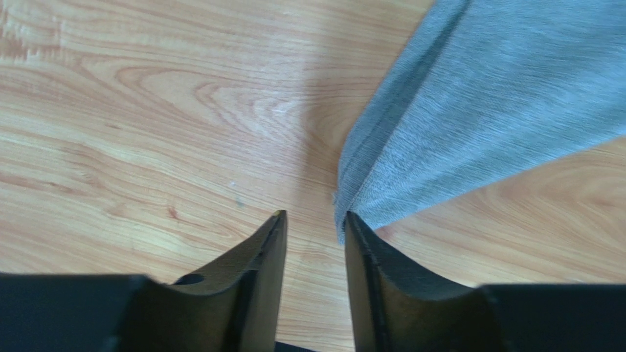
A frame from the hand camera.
What's the distance from the claw tips to the napkin @ (478, 110)?
a. 16.0cm
b. 10.1cm
b.
